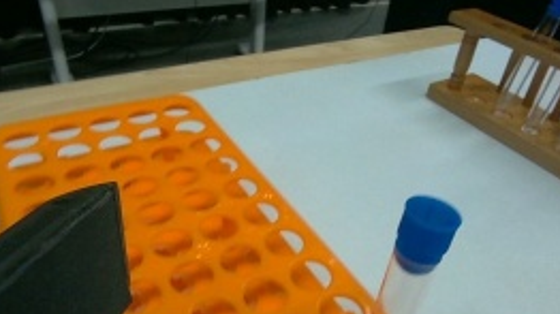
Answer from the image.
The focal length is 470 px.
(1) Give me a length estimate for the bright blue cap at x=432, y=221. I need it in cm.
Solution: 2.2
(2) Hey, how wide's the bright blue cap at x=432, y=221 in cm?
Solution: 1.4
